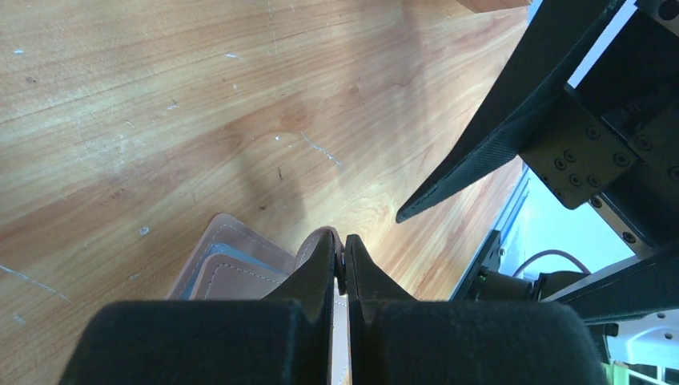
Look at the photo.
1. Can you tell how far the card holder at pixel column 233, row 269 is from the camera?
15.2 cm
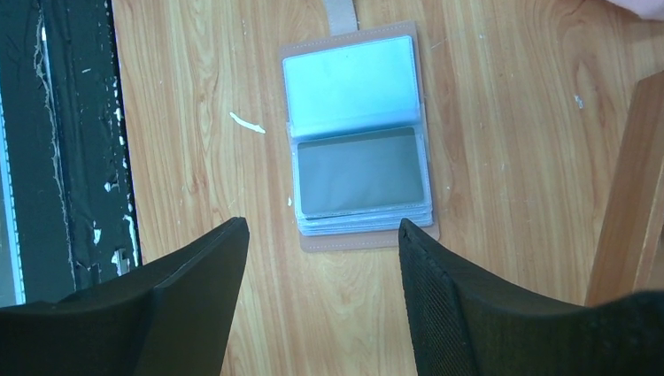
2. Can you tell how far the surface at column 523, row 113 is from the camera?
26.4 cm
